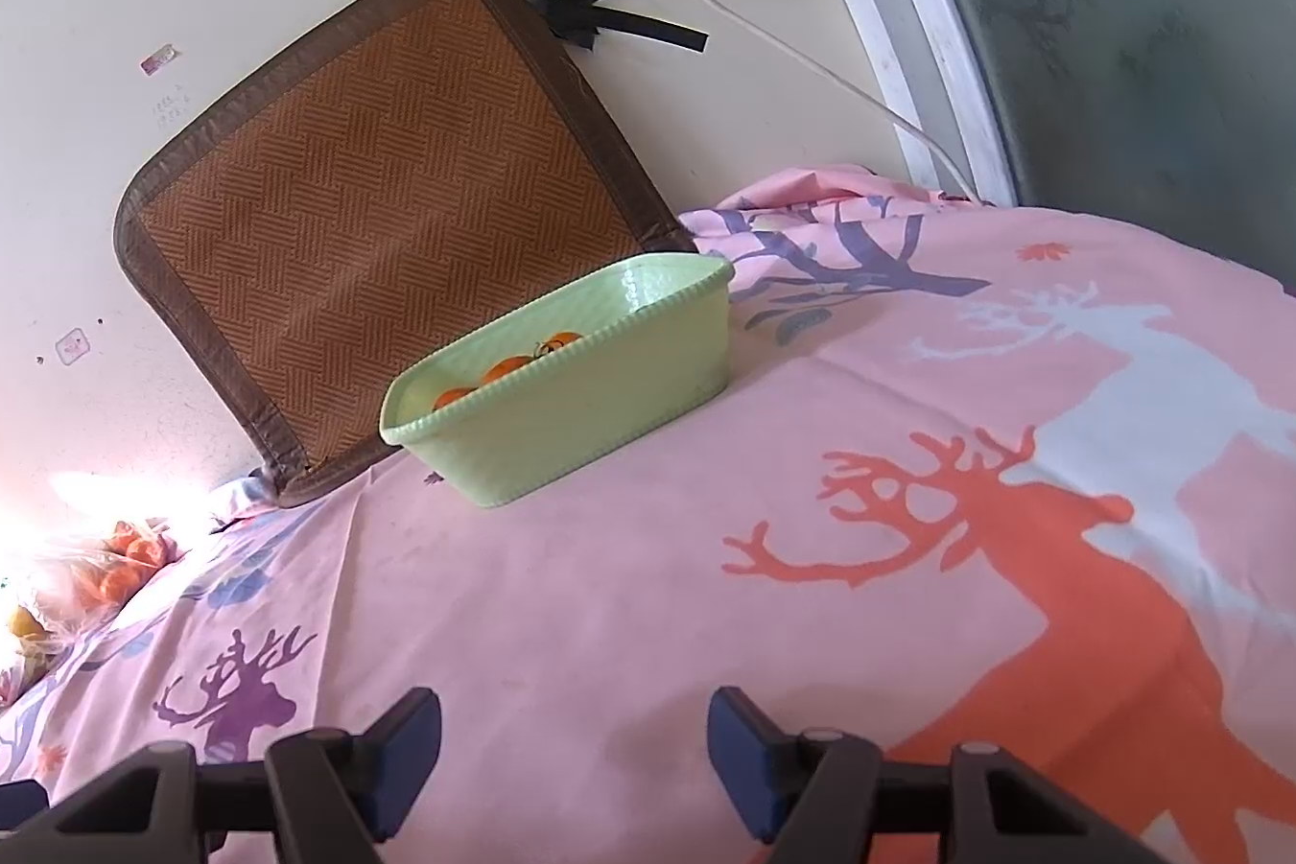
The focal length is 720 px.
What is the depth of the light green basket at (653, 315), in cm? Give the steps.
Actual size ~ 14.9 cm
Edges: (415, 454), (727, 298)
Size in the image = sqrt((727 - 415)**2 + (454 - 298)**2) = 349 px
Distance = focal length * actual size / size in the image = 720 * 14.9 / 349 = 30.7 cm
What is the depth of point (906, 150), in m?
0.541
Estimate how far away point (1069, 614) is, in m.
0.140
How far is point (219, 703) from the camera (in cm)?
28.1
